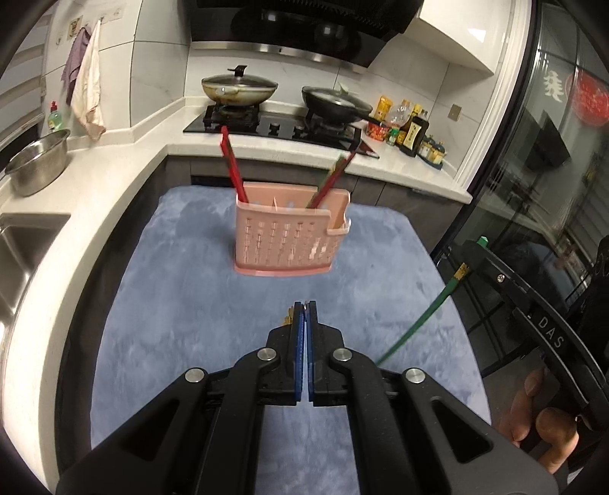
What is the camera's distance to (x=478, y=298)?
933 millimetres

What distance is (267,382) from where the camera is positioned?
0.071 m

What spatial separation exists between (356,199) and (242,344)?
72.4cm

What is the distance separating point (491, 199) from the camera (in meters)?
0.981

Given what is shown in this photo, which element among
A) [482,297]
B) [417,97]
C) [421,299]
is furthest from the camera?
[417,97]

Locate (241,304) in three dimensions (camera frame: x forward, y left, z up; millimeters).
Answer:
(360, 102, -92)

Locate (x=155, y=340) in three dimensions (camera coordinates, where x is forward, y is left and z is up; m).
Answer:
(0.275, 0.223, -0.139)

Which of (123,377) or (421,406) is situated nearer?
(421,406)

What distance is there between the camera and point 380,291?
1.467ft

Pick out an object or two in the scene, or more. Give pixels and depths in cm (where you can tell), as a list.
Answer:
- thin gold-coloured utensil (288, 318)
- blue mat (183, 328): 30.4 cm
- pink basket (291, 232): 35.4 cm

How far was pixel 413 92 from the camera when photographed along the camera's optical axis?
3.504 feet

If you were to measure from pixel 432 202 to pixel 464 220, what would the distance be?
0.295 meters

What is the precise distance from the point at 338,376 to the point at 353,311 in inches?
13.50

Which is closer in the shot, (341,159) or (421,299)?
(341,159)

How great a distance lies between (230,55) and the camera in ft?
2.731

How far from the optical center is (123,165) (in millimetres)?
461

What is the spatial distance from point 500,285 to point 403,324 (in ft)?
1.026

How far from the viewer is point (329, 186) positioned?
14.30 inches
